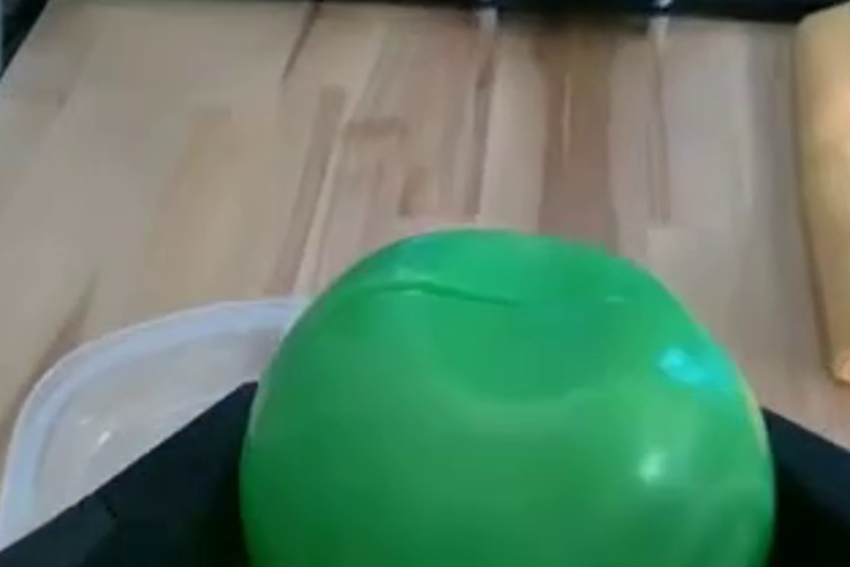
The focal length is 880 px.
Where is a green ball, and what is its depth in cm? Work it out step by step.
Location: (511, 473)
Edges: (243, 492), (772, 492)
Size in pixels = 772 - 243 = 529 px
Physical size ≈ 4.6 cm
Distance = focal length × physical size / size in pixels = 880 × 4.6 / 529 = 7.7 cm
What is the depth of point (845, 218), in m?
0.420
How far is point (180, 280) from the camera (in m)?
0.450
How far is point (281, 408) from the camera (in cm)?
7.9
